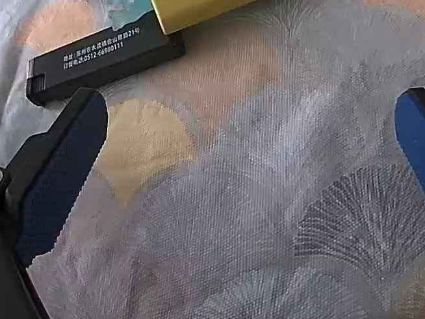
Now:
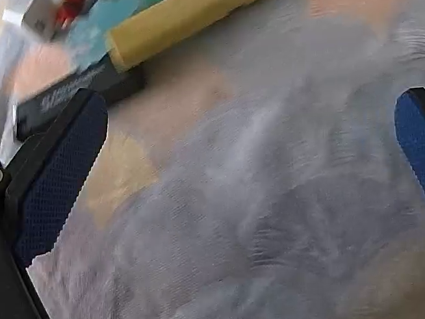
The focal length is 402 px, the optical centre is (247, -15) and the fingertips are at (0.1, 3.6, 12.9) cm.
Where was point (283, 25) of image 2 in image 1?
[339, 8]
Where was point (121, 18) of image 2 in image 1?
out of view
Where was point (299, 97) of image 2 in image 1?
[355, 84]
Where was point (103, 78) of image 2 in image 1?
[138, 42]
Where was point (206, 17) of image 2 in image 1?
out of view
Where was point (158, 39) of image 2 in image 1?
[206, 6]
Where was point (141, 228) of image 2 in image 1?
[171, 208]
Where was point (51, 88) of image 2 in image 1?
[75, 44]
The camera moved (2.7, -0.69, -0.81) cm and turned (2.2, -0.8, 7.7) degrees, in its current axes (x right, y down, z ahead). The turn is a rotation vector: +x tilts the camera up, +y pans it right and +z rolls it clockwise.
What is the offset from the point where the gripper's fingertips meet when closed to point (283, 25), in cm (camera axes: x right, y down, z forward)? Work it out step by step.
Same point in image 1: (339, 8)
Lens distortion: small
Without the rotation = (339, 8) rotated by (-2.2, 0.8, -7.7) degrees = (348, 11)
Parallax in x = 348 - 283 = 65 px
Pixels from centre = 348 - 247 = 101 px
Depth = (focal length · move right - pixels from centre · move ahead) / parallax = (402 · 2.7 - 101 · (-0.81)) / 65 = (1085.4 - (-81.81)) / 65 = 1167.21 / 65 = 18.0 cm
Right of the camera = (x - centre x) · depth / focal length = (283 - 247) · 18.0 / 402 = 1.6 cm
Down from the camera = (y - centre y) · depth / focal length = (25 - (-15)) · 18.0 / 402 = 1.8 cm
From the fingertips = (right, down, depth) - fingertips = (1.6, 1.8, 18.0) - (0.1, 3.6, 12.9) = (1.5, -1.8, 5.1) cm
Would the fingertips close on that exact spot? no
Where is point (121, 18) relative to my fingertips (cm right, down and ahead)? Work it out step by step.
Same point in image 1: out of view, so can't triangulate
Estimated depth ≈ 18.8 cm
Right of the camera ≈ -6.1 cm
Down from the camera ≈ 1.6 cm
From the fingertips = (right, down, depth) - fingertips = (-6.1, 1.6, 18.8) - (0.1, 3.6, 12.9) = (-6.2, -2.0, 5.9) cm
Would the fingertips close on that exact spot? no
